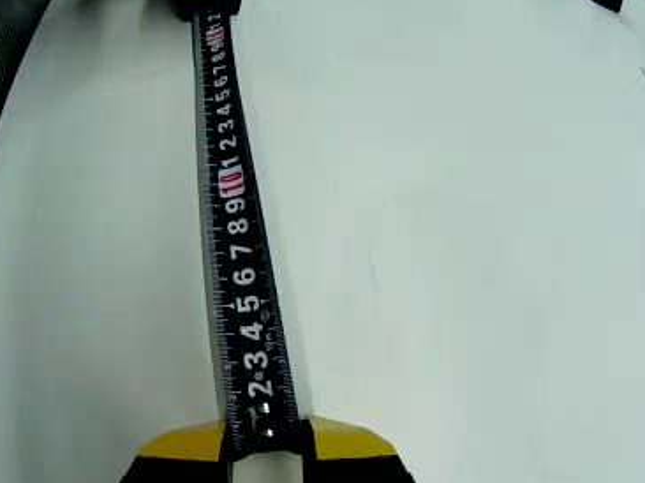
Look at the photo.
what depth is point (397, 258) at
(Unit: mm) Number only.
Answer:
149
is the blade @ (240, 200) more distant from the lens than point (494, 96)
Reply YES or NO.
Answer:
NO
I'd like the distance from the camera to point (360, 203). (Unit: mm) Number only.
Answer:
156
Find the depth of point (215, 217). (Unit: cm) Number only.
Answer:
14.1
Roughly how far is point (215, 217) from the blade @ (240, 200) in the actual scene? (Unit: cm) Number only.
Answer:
1.2
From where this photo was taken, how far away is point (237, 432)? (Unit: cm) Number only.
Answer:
10.9
